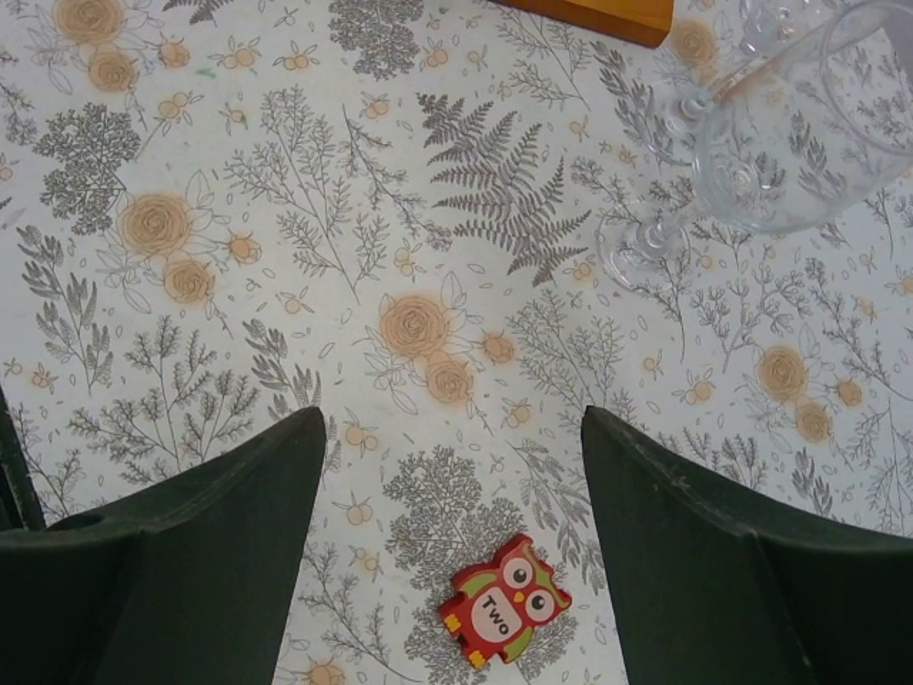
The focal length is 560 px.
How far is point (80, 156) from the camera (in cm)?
34.3
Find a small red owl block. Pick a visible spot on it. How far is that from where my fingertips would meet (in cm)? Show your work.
Where the fingertips would meet: at (451, 421), depth ≈ 14.9 cm
Small red owl block: at (508, 595), depth ≈ 32.6 cm
Forward = object depth − fingertip depth = 32.6 − 14.9 = 17.7 cm
Right of the fingertips ≈ 3.1 cm
Down from the fingertips ≈ 12.5 cm
Straight-line distance = √(forward² + right² + down²) = √(17.7² + 3.1² + 12.5²) = 21.9 cm
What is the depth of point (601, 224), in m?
0.392
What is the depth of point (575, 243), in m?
0.388
